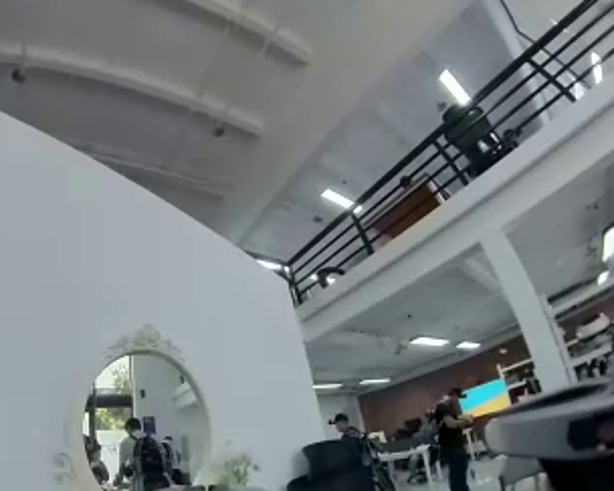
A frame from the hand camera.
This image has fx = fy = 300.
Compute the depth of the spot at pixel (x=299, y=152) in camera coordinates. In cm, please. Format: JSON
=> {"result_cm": 545}
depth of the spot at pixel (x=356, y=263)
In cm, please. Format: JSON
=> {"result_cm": 438}
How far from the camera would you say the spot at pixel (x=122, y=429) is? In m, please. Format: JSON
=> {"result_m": 0.75}
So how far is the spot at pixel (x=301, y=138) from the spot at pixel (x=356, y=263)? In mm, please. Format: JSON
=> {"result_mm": 2445}
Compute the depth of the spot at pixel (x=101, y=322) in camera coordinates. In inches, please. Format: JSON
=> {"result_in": 35}
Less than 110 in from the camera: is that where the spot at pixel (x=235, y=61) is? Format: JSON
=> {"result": false}
